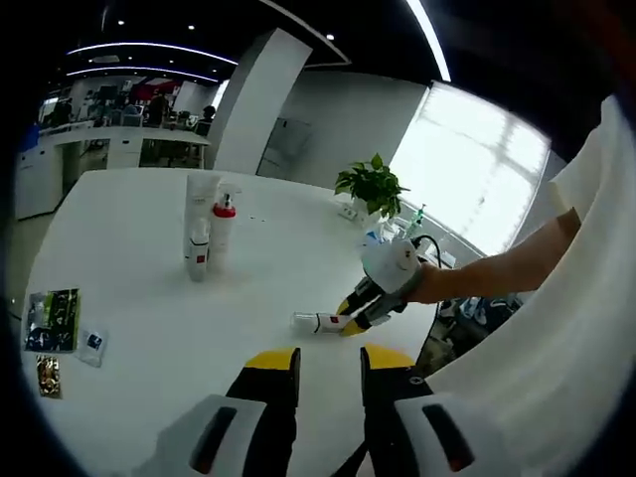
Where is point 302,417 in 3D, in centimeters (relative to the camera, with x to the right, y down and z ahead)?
(-3.2, 21.2, 20.7)

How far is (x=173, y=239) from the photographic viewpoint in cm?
38.3

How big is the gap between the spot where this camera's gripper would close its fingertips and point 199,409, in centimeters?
8.9

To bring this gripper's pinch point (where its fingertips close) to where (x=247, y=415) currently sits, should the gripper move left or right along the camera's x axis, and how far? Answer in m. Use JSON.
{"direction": "left", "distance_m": 0.023}

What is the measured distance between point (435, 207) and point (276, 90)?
2481 mm

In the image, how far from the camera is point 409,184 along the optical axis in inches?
88.16

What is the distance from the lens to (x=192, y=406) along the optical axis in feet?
0.507

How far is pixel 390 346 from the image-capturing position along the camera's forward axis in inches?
15.51

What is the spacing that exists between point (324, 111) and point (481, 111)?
226.6 centimetres

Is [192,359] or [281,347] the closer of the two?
[192,359]

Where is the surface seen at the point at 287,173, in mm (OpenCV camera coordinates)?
(-644, -1274, 3185)

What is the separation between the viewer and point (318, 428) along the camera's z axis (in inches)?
7.82

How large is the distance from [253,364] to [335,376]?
0.820 ft

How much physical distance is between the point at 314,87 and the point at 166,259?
3717mm

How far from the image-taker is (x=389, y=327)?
44.9 cm

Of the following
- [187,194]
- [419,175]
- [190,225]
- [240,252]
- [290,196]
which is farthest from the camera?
[419,175]

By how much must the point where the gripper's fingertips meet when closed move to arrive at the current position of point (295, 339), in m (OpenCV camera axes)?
(-0.050, 0.093, 0.199)

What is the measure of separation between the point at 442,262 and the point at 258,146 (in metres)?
2.619

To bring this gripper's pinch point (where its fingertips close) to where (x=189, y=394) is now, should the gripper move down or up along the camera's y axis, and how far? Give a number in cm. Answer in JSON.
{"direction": "down", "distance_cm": 11.9}

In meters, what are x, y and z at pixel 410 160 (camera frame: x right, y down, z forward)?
(0.990, -1.091, 2.187)

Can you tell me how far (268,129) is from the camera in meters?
2.443

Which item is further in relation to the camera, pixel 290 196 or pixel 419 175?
pixel 419 175

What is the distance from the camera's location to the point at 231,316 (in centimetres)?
30.4

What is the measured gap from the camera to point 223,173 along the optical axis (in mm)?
955

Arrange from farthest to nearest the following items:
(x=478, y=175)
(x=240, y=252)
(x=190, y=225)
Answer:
1. (x=478, y=175)
2. (x=240, y=252)
3. (x=190, y=225)

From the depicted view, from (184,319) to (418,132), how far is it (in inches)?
107.35

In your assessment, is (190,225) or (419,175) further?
(419,175)
